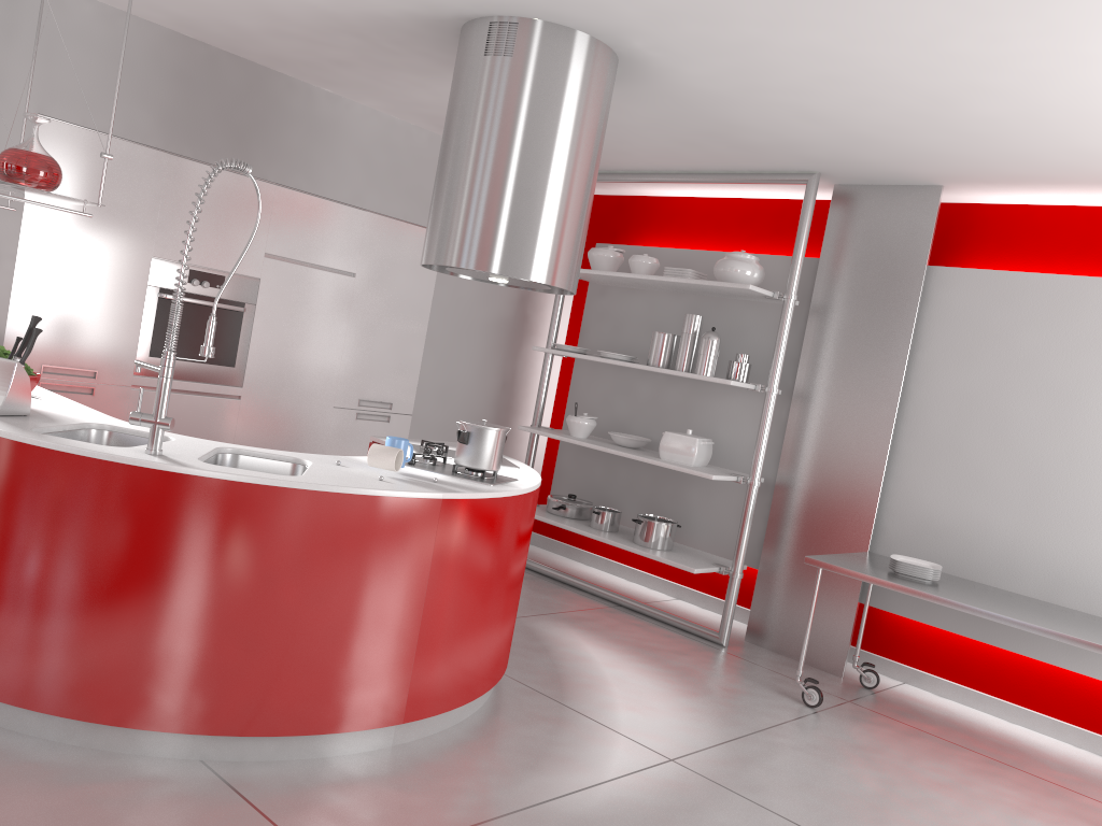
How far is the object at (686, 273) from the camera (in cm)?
557.3
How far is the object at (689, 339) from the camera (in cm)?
540.9
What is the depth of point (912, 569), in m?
4.42
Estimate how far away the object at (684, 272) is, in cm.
557.2
